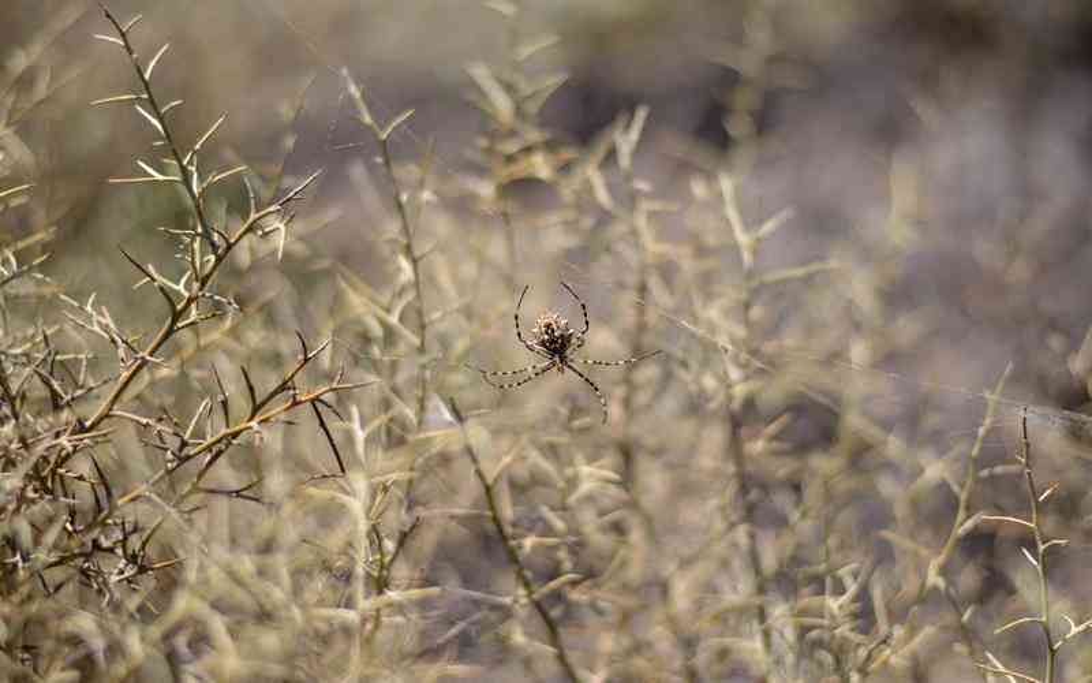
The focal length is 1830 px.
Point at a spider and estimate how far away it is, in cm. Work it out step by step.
Location: (556, 349)
Edges: (474, 368), (658, 353)
Apparent size = √((658 − 474)² + (368 − 353)²) = 185 px
Physical size ≈ 6.2 cm
Distance = focal length × physical size ÷ apparent size = 1830 × 6.2 ÷ 185 = 61.3 cm
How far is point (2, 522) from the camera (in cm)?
51.4
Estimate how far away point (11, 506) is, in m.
0.507
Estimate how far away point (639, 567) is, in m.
0.683
